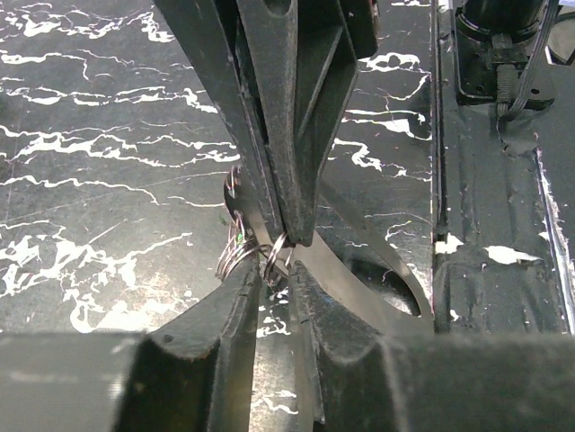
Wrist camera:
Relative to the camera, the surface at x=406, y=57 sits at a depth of 34.2 centimeters.
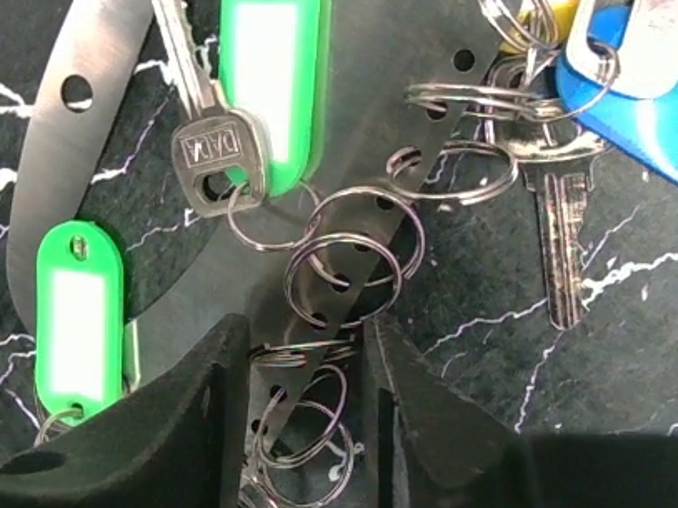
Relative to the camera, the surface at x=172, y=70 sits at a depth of 14.6 centimeters.
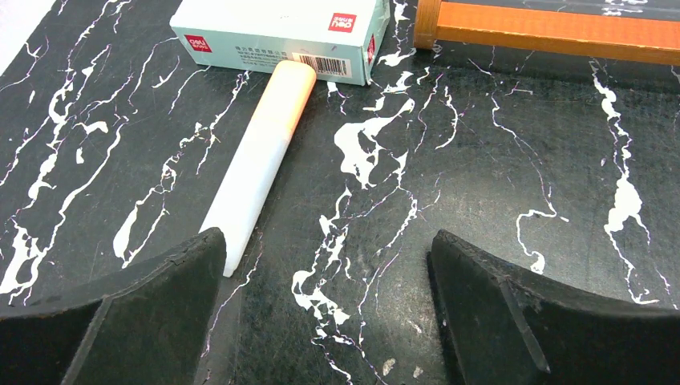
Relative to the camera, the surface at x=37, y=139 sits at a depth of 21.2 centimeters.
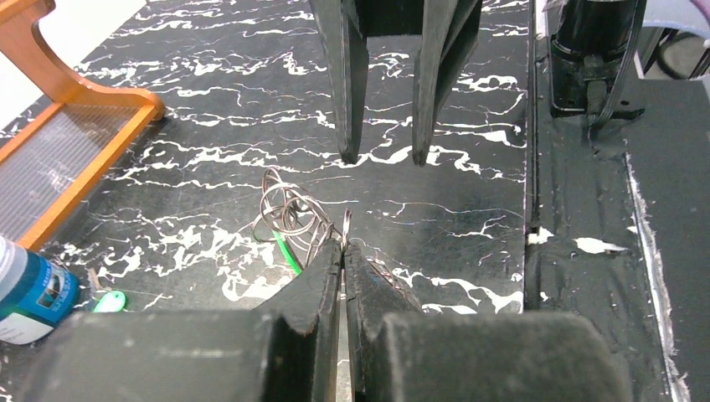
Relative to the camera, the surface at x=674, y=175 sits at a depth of 25.9 centimeters.
